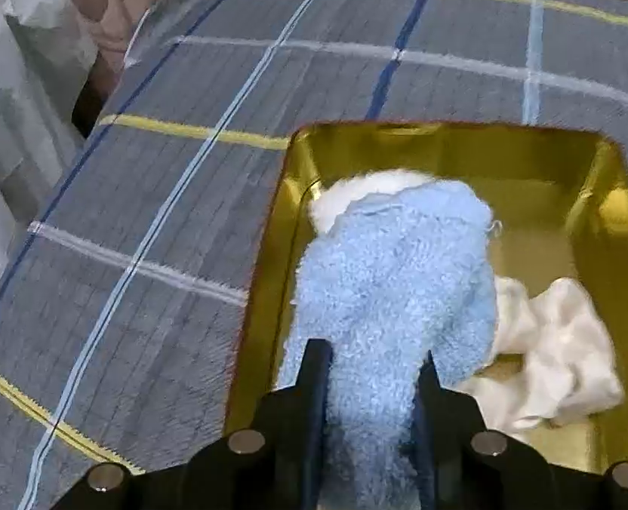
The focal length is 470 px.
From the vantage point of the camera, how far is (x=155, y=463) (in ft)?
0.662

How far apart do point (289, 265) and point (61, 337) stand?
150 mm

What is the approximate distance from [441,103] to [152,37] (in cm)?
32.0

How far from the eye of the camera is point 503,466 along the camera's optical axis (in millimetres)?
67

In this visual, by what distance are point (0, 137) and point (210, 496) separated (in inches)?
28.19

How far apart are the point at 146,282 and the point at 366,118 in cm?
17.2

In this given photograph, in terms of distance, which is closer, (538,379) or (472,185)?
(538,379)

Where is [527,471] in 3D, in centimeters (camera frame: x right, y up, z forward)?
(3.4, -3.7, 6.5)

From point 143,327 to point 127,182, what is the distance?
0.112 metres

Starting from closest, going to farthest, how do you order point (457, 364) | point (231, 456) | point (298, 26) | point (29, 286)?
point (231, 456) → point (457, 364) → point (29, 286) → point (298, 26)

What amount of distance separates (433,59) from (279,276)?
21.0 cm

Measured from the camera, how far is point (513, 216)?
0.234 m

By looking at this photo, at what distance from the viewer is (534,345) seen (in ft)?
0.561

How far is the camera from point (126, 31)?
0.447m

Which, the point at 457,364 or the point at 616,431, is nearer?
the point at 457,364

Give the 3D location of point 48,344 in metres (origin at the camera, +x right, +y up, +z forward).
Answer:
(-0.162, -0.055, 0.245)

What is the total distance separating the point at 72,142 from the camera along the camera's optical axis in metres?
0.716

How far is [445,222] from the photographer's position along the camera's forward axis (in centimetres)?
12.4

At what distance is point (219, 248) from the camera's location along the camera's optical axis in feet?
0.855

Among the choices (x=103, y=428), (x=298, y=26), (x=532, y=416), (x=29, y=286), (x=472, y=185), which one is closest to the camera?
(x=532, y=416)

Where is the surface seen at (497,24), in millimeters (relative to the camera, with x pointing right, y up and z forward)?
(147, 188, 323)

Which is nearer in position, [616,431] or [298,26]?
[616,431]

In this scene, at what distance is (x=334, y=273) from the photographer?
0.436 feet
